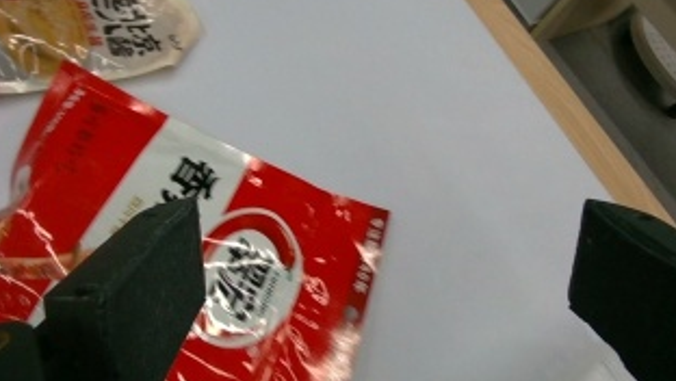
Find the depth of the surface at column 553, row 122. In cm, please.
About 44.0 cm.
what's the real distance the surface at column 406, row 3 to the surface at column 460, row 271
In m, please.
About 0.265 m.
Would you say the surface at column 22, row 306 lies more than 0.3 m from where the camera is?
No.
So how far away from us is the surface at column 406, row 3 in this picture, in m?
About 0.448 m.
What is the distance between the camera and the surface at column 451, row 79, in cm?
About 41.9 cm.
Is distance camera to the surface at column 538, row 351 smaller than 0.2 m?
No.
